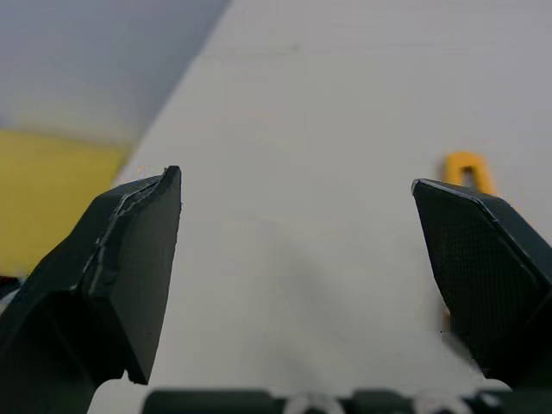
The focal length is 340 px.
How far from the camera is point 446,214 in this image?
3.19 inches

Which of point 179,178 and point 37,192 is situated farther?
point 37,192

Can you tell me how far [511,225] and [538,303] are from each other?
0.58 inches

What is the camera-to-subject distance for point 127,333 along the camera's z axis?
6.0cm

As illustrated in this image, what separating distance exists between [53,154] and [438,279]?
102.5cm

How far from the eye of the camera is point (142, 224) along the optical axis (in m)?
0.067

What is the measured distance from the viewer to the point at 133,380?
0.066 meters

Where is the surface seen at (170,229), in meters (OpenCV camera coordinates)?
(-0.027, 0.006, 0.086)

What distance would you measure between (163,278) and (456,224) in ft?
0.224

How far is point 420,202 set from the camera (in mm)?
96

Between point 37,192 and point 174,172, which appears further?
point 37,192

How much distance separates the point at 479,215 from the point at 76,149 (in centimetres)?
100.6

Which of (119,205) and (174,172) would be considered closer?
(119,205)

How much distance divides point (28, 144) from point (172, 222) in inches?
42.14

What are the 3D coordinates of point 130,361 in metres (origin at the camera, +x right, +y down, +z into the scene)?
(-0.027, 0.029, 0.063)

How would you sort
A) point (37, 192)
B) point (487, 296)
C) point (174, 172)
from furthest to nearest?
point (37, 192) → point (174, 172) → point (487, 296)

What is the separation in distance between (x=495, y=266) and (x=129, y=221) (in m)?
0.069

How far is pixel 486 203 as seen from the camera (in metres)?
0.069

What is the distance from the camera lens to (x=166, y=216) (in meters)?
0.083

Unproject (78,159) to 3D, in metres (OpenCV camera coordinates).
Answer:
(-0.506, -0.120, 0.862)

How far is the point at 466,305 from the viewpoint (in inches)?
2.88

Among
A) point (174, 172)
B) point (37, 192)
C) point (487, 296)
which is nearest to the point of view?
point (487, 296)

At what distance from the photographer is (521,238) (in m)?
0.061
